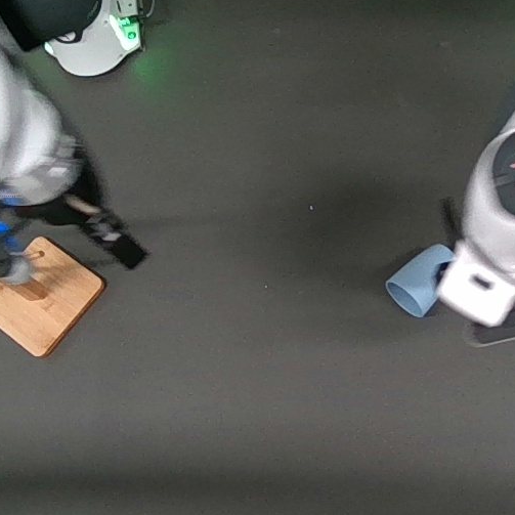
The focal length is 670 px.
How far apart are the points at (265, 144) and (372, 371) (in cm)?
45.0
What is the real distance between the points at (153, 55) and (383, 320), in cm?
68.1
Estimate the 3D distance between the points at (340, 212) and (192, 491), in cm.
50.4
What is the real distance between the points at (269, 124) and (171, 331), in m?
0.413
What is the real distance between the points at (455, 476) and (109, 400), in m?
0.545
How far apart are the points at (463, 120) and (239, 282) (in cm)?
49.2
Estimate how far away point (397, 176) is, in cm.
116.9
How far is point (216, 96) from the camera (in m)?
1.240
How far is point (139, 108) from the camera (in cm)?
123.6
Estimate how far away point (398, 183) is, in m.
1.165
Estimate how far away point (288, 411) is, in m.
1.034
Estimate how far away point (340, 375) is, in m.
1.052
